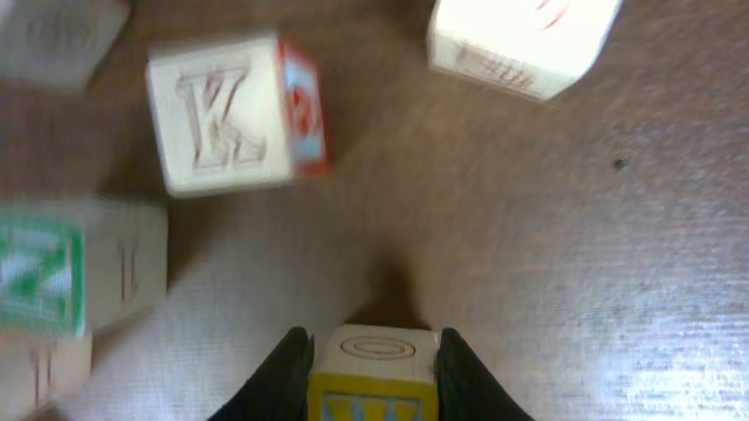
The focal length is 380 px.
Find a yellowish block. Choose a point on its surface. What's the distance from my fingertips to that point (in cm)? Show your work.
Where the fingertips would meet: pixel (370, 348), depth: about 9.5 cm
Yellowish block: pixel (372, 380), depth: about 7.7 cm
Ahead = object depth - fingertip depth = 7.7 - 9.5 = -1.8 cm
Right of the fingertips: about 0.1 cm
Down from the fingertips: about 0.0 cm
Total distance = sqrt(ahead^2 + right^2 + down^2) = sqrt((-1.8)^2 + 0.1^2 + 0.0^2) = 1.8 cm
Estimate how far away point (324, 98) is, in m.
0.111
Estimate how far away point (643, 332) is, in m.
0.103
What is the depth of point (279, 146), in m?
0.084
